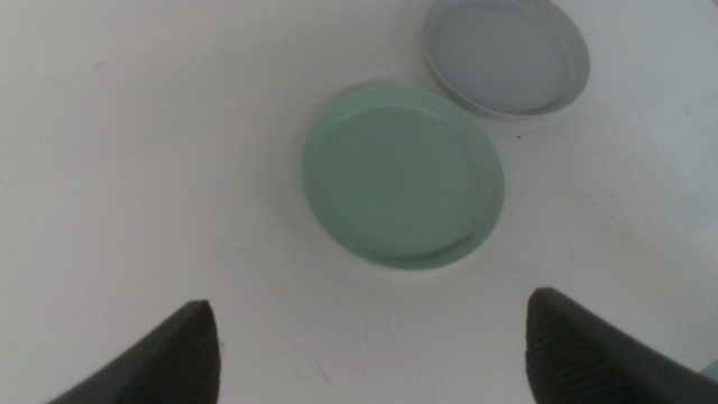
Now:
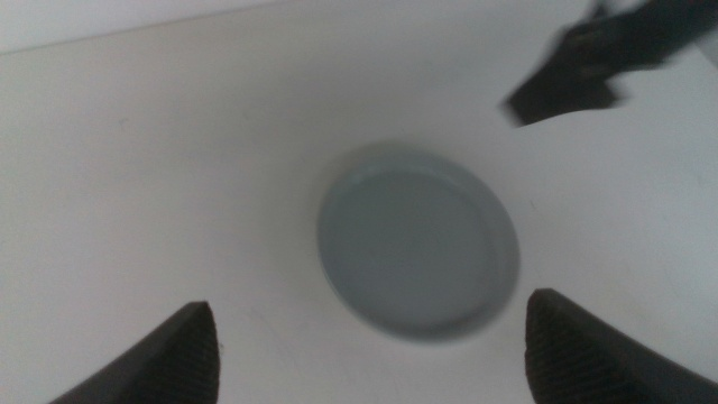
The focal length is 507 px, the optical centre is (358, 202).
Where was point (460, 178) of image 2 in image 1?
[445, 110]
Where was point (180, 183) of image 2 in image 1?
[163, 127]
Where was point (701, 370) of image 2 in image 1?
[685, 286]
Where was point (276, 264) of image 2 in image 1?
[265, 202]
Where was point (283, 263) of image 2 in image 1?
[272, 201]
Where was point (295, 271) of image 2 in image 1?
[284, 208]
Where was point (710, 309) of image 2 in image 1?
[695, 227]
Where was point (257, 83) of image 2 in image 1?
[236, 22]
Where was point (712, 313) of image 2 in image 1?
[697, 231]
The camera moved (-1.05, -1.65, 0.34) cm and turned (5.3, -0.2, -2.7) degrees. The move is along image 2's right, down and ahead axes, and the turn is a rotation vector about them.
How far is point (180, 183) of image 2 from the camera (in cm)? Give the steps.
In image 1: (163, 127)
Lens distortion: small
Corrected for the turn = (163, 127) rotated by (-5.3, 0.2, 2.7) degrees = (170, 166)
Shift in y = 166 - 183 = -17 px
Pixels from centre = 166 - 202 = -36 px
Depth = (focal length * move down - pixels from centre * move ahead) / shift = (507 * (-1.65) - (-36) * 0.34) / (-17) = (-836.55 - (-12.24)) / (-17) = -824.31 / (-17) = 48.5 cm
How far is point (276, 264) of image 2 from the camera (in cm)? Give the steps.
In image 1: (265, 202)
Lens distortion: small
Corrected for the turn = (265, 202) rotated by (-5.3, 0.2, 2.7) degrees = (265, 245)
Shift in y = 245 - 264 = -19 px
Pixels from centre = 245 - 202 = 43 px
Depth = (focal length * move down - pixels from centre * move ahead) / shift = (507 * (-1.65) - 43 * 0.34) / (-19) = (-836.55 - 14.62) / (-19) = -851.17 / (-19) = 44.8 cm
